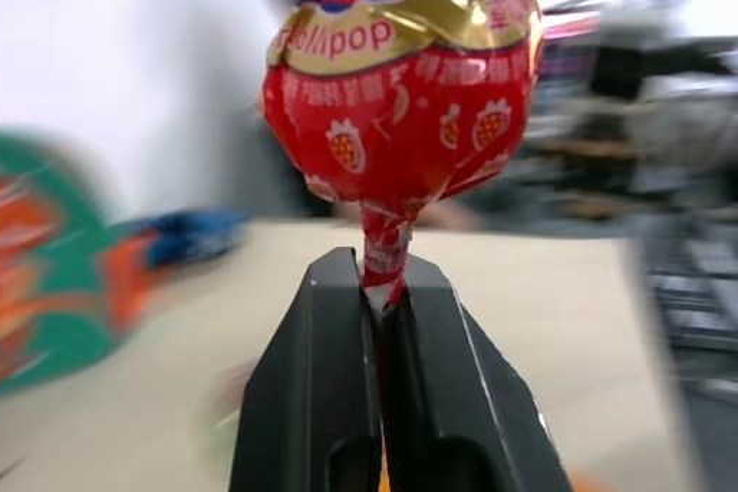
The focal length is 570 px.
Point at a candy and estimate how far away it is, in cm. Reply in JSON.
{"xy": [401, 92], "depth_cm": 6.7}
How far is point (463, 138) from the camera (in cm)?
7.0
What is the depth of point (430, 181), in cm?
7.1
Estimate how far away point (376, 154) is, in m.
0.070
